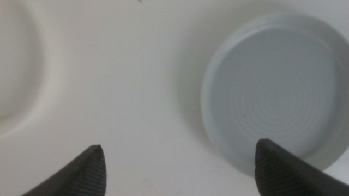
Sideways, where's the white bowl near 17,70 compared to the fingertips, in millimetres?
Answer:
left 175 mm
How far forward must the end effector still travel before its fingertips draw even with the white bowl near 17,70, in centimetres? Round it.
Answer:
17 cm
